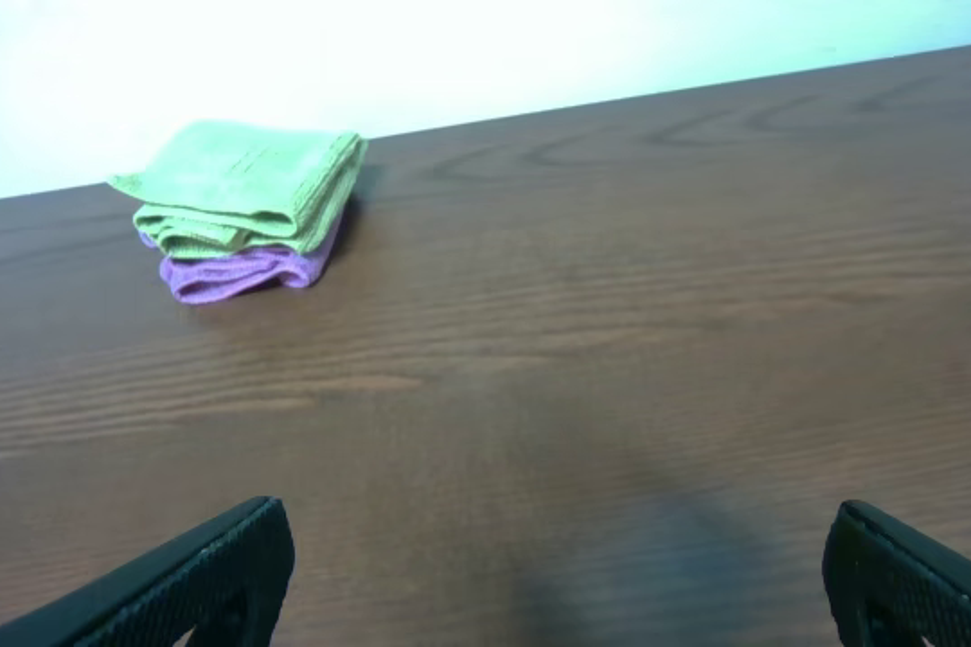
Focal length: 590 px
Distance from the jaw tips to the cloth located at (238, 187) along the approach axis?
0.32 m

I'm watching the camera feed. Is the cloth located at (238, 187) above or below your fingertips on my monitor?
above

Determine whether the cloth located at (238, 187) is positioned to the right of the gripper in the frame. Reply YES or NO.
NO

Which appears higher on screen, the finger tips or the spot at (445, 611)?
the finger tips

